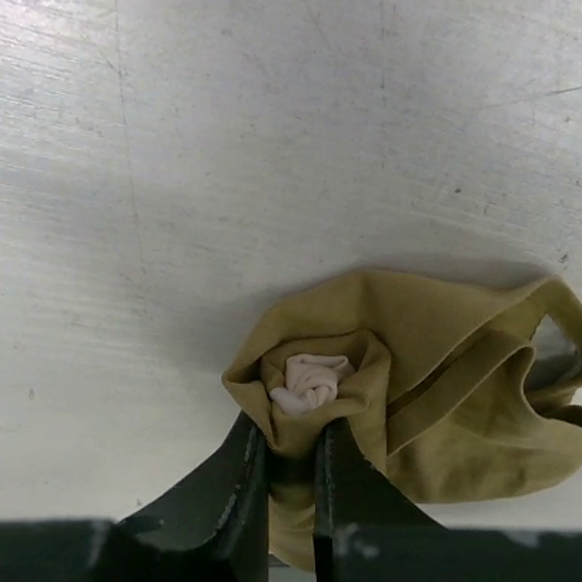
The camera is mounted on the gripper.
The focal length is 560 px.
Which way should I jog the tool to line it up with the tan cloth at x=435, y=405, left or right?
Right.

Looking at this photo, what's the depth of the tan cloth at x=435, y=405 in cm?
~15 centimeters.

